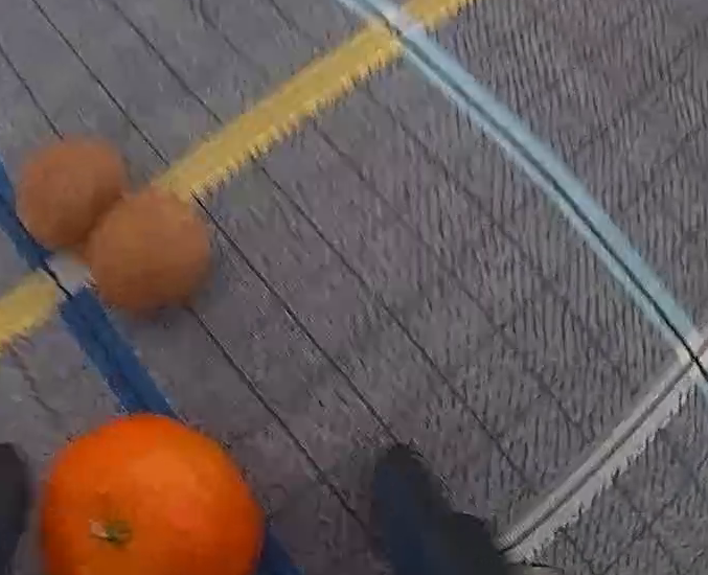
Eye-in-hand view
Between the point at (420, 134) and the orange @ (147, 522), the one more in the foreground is the orange @ (147, 522).
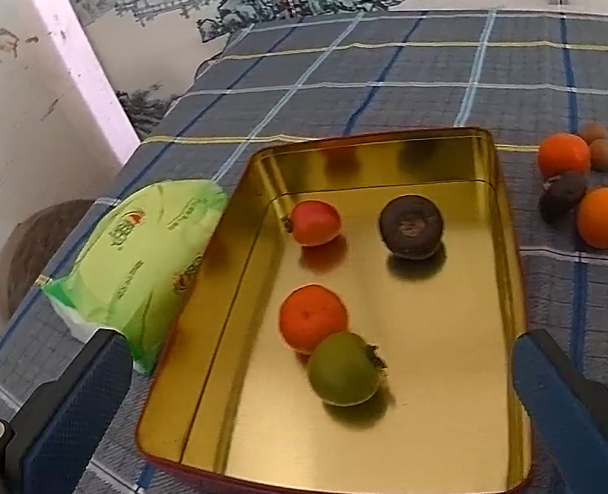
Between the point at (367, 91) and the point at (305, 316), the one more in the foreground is the point at (305, 316).
